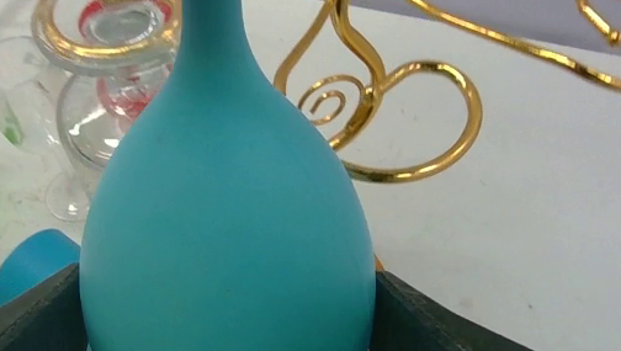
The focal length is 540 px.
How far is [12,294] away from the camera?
1.253ft

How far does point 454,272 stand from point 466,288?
1.8 centimetres

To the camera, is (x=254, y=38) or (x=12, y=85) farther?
(x=254, y=38)

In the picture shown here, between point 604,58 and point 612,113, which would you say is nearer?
point 612,113

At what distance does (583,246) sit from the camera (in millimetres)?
538

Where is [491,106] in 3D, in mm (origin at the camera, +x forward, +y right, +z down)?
(639, 200, -77)

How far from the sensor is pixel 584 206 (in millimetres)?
567

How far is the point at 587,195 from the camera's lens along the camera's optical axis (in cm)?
57.6

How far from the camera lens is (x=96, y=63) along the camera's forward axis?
0.166 meters

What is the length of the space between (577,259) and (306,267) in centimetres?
49.9

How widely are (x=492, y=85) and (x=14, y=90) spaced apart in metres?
0.516

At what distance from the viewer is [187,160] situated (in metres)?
0.093

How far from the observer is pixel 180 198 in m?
0.093

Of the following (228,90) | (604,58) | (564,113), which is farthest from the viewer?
(604,58)

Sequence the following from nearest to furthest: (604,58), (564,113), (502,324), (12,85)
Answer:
1. (12,85)
2. (502,324)
3. (564,113)
4. (604,58)

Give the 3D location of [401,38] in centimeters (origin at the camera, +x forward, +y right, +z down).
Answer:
(69.9, 10.9, -17.0)

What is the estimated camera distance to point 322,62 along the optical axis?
0.666 metres

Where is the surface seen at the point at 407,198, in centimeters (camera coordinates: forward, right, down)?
(55.5, 9.5, 2.4)

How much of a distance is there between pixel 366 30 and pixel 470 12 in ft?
0.433

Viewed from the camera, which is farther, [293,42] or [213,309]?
[293,42]

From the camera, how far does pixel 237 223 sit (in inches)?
3.70

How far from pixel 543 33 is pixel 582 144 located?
177mm

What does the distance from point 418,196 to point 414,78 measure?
0.170 metres
